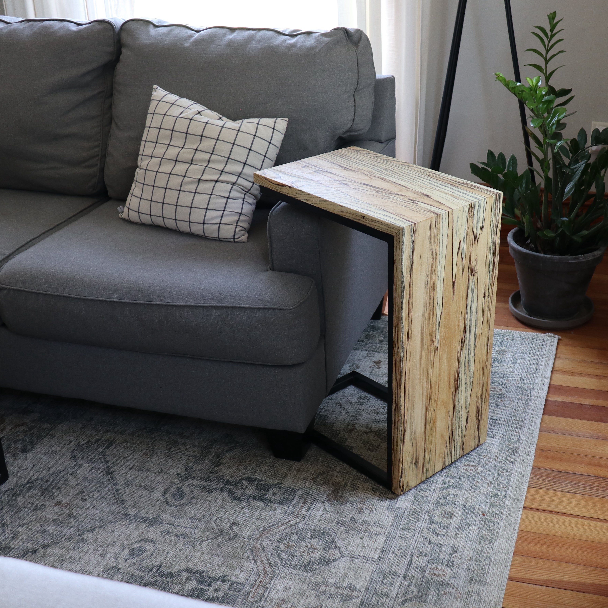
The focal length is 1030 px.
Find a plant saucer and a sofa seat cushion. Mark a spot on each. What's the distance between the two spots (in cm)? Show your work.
Plant saucer: pixel (551, 323), depth ≈ 294.1 cm
Sofa seat cushion: pixel (159, 293), depth ≈ 224.1 cm
Offset across the image ≈ 96.1 cm
Depth offset = 294.1 − 224.1 = 70.0 cm
Total distance = √(offset across the image² + depth offset²) = √(96.1² + 70.0²) = 118.9 cm
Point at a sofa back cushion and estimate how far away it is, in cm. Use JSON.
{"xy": [242, 85], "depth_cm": 256.9}
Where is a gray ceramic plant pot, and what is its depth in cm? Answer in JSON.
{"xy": [552, 279], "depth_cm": 286.2}
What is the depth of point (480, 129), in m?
3.467
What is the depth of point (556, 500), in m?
2.290
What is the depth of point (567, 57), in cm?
325.5
